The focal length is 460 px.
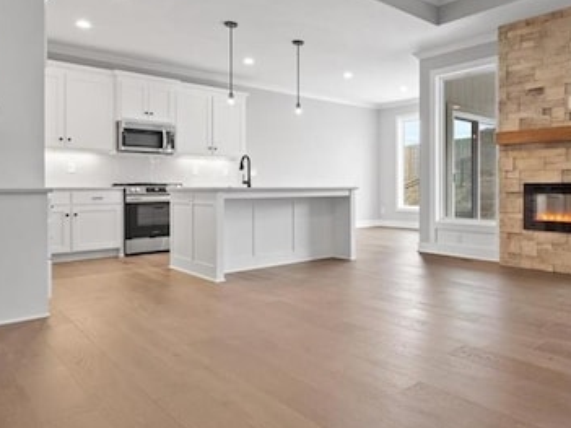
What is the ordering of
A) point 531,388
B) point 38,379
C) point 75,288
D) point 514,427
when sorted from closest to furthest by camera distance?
point 514,427, point 531,388, point 38,379, point 75,288

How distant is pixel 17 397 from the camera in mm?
2261

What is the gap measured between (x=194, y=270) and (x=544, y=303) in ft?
11.3

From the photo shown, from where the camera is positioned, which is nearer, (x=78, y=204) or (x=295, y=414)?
(x=295, y=414)

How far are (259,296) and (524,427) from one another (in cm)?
256

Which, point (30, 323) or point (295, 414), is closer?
point (295, 414)

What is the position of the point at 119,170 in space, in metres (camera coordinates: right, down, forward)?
(-2.39, -0.67, 7.42)

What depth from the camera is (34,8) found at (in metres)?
3.71

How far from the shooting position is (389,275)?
182 inches

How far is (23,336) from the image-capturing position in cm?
320

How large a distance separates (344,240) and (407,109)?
17.2ft

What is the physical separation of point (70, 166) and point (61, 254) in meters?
1.32

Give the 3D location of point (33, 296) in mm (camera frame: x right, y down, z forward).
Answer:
(-1704, 569, 3612)

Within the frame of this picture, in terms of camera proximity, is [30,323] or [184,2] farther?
[184,2]

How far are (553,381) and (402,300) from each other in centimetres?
165

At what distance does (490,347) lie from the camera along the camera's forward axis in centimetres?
246

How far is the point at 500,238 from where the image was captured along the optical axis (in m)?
5.18

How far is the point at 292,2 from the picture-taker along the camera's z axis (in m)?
4.76

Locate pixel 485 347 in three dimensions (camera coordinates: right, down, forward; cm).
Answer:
(114, 76, 246)

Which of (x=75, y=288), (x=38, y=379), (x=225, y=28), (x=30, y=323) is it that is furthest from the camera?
(x=225, y=28)

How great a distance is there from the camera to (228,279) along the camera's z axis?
4.78m

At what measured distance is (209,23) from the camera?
5.63 meters

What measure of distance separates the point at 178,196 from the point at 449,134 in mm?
3647
